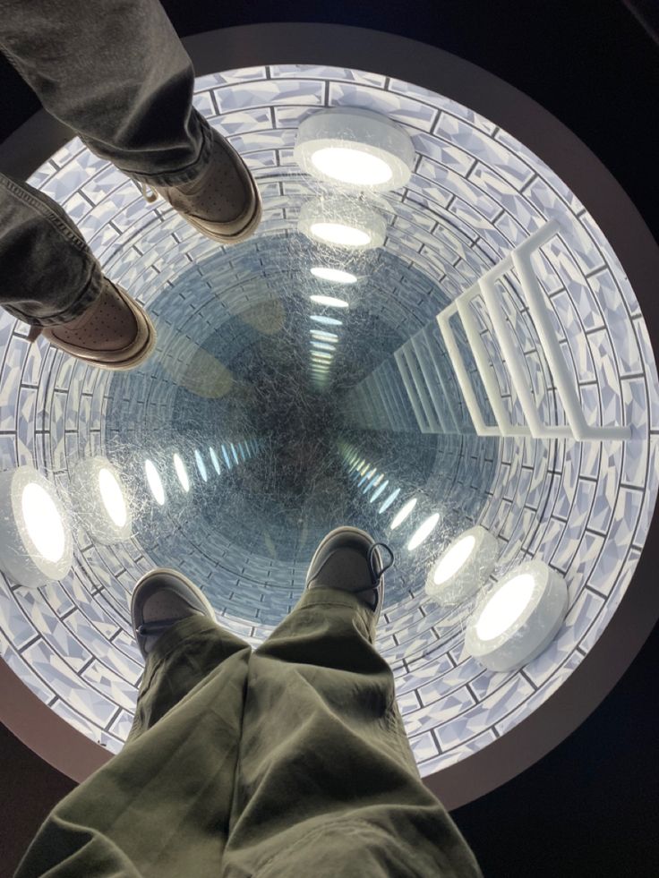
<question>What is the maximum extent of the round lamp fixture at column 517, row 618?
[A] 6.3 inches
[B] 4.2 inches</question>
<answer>[A] 6.3 inches</answer>
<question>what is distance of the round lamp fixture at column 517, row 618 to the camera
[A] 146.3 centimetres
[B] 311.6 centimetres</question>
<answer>[A] 146.3 centimetres</answer>
